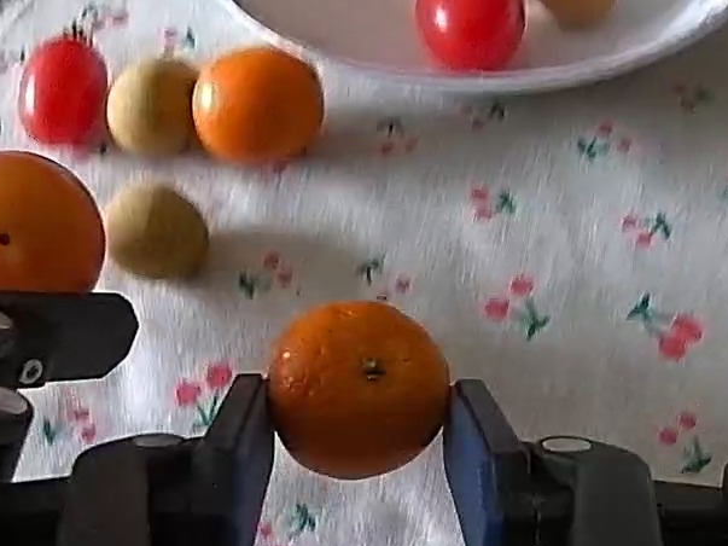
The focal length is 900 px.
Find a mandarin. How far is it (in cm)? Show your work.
Position in the image: (361, 405)
Endpoints: (346, 300), (373, 476)
Size in pixels = √((373 - 346)² + (476 - 300)²) = 178 px
Physical size ≈ 2.7 cm
Depth = focal length × physical size / size in pixels = 900 × 2.7 / 178 = 13.7 cm
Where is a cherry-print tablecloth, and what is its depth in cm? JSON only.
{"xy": [711, 224], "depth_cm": 21.0}
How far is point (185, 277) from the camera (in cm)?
22.1
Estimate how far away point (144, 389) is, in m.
0.203
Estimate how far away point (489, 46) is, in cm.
21.9
